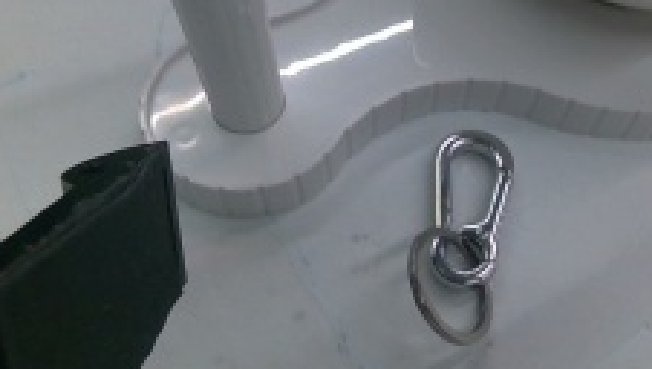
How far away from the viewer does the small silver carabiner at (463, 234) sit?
17.1 cm
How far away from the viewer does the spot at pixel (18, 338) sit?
6.2 cm
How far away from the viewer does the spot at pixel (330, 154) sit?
17.2 cm
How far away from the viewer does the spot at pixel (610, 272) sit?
16.6 cm
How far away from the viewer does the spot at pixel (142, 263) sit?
8.4 cm
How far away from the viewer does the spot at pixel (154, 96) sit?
18.0 cm
